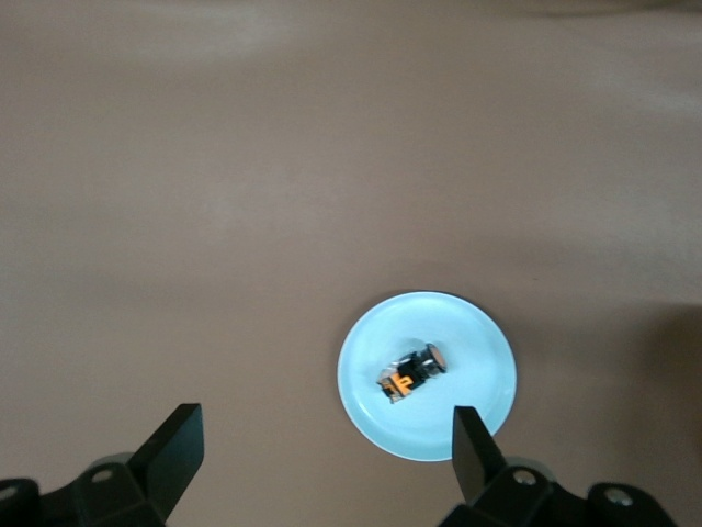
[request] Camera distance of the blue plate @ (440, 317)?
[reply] The range from the camera to the blue plate @ (440, 317) is 17.7 inches.
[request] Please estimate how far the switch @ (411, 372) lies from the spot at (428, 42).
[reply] Measured in 3D, the distance from the switch @ (411, 372) to the spot at (428, 42) is 13.2 inches.
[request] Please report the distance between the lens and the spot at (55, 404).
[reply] The spot at (55, 404) sits 20.8 inches from the camera.
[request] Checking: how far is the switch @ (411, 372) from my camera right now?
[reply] The camera is separated from the switch @ (411, 372) by 16.9 inches.
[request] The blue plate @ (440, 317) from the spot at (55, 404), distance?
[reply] The distance from the blue plate @ (440, 317) to the spot at (55, 404) is 19.2 inches.
